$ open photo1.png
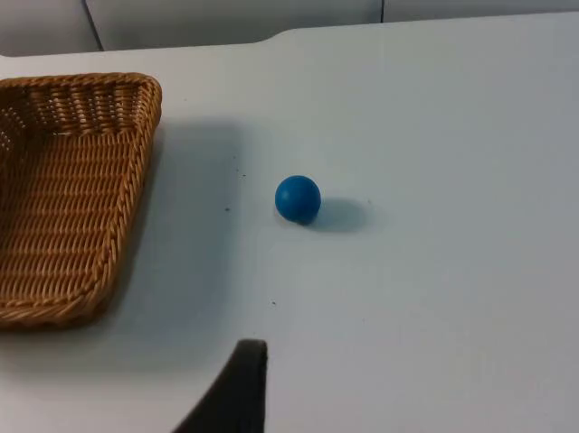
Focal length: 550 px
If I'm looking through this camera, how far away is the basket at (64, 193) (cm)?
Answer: It's 52.8 cm away.
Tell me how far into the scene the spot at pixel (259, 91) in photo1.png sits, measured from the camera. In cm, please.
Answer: Looks like 62.8 cm.
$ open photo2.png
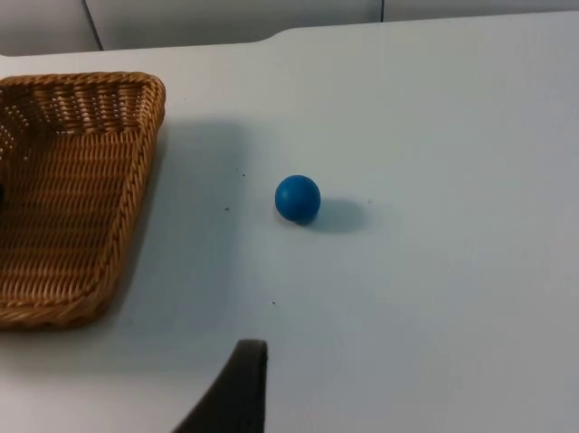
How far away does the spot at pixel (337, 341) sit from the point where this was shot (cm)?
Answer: Its depth is about 40.9 cm.
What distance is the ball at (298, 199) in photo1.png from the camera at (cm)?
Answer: The depth is 46.5 cm.
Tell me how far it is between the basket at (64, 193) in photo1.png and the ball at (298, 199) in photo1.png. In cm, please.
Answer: I get 23.1 cm.
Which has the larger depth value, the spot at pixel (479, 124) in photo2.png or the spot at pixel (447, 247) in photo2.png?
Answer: Looks like the spot at pixel (479, 124) in photo2.png.
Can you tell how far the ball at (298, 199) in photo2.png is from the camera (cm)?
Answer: Close to 46.2 cm.
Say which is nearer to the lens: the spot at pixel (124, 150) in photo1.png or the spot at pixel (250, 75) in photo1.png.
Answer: The spot at pixel (124, 150) in photo1.png is closer.
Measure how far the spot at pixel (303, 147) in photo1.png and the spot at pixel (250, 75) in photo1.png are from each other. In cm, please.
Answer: ~14.8 cm
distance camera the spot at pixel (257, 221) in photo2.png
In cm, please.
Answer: Depth: 49.5 cm.
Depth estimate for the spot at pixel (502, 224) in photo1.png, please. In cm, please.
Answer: Close to 47.2 cm.
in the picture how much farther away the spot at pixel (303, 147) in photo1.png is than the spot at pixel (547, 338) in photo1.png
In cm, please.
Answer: Looks like 15.8 cm.
